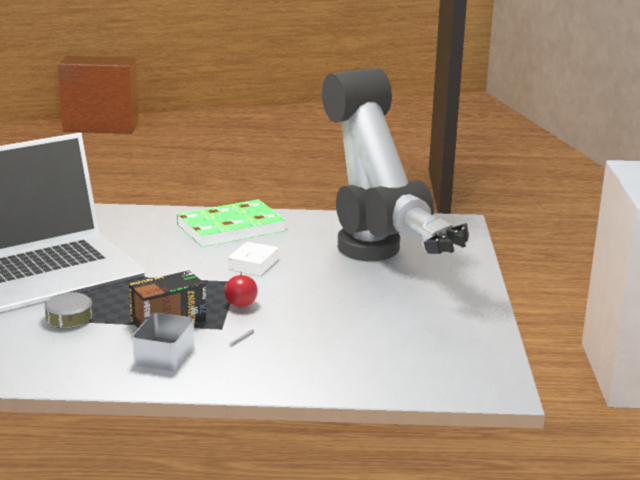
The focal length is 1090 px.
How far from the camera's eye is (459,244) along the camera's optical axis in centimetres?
204.8

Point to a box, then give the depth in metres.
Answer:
(168, 297), 1.962 metres

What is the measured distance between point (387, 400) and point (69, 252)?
0.820 metres

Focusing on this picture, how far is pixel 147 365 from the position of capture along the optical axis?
186.6 cm

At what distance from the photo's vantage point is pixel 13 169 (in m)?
2.253

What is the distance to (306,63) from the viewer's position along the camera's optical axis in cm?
563.0

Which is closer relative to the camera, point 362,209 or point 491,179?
point 362,209

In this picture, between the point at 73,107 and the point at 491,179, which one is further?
the point at 73,107

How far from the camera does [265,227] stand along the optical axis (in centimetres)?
239.7

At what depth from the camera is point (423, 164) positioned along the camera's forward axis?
191.97 inches

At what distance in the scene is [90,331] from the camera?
1.979m

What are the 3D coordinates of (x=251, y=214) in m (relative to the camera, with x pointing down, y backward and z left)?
(-0.057, -2.440, 0.153)

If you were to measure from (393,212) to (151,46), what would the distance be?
135.86 inches

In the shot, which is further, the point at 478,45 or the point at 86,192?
the point at 478,45

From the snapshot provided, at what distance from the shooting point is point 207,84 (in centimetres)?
552.1

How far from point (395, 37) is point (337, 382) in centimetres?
410.8

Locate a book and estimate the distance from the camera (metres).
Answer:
(230, 223), 2.389 metres

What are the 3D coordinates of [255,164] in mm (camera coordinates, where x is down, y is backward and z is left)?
(-333, -4825, 284)

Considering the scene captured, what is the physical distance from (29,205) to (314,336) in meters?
0.708
